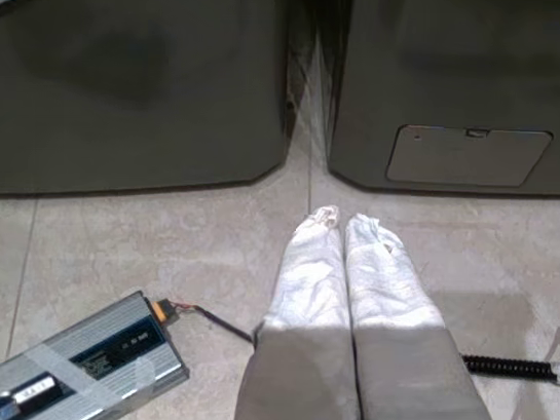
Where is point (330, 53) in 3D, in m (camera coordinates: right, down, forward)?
(0.054, -0.166, 0.748)

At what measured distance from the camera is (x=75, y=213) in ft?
2.659

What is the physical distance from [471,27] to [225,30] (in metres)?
0.206

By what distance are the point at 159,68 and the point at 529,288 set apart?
1.558 feet

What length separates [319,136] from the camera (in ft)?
2.829

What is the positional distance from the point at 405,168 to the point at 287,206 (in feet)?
0.484

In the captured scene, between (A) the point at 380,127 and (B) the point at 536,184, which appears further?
(B) the point at 536,184

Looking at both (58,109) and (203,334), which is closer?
(58,109)

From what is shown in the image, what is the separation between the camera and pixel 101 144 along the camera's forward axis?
71.9 centimetres

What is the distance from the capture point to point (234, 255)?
0.787 metres

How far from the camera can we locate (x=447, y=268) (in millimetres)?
784

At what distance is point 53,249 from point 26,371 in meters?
0.166

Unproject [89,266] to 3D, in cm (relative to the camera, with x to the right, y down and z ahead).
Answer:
(-21.9, 6.6, 77.9)

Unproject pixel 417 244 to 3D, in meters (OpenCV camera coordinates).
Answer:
(0.163, 0.042, 0.801)

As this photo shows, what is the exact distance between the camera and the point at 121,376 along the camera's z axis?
0.675 metres

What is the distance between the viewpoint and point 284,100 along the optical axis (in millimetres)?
722

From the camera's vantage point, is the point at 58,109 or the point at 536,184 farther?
the point at 536,184

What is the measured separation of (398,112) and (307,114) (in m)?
0.213

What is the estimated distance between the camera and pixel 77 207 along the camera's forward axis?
32.02 inches

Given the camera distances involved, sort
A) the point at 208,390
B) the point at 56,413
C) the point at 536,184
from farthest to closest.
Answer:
the point at 536,184 > the point at 208,390 > the point at 56,413

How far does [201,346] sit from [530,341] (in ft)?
1.199

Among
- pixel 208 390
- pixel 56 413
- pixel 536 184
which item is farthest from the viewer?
pixel 536 184

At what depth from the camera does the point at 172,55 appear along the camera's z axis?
61.9 cm
